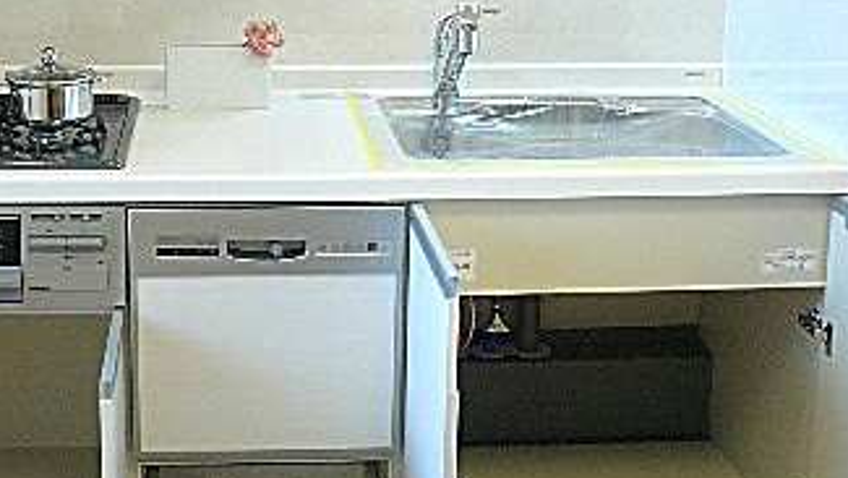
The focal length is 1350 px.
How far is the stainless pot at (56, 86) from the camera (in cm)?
236.4
